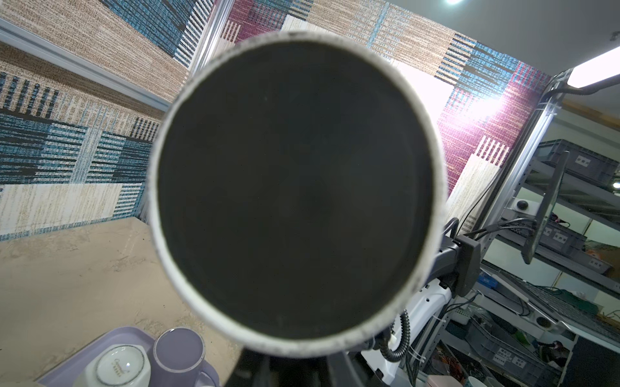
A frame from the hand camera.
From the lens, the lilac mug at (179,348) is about 32.7 centimetres away.
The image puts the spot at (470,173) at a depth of 65.9 centimetres.
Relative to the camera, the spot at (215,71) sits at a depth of 6.1 centimetres.
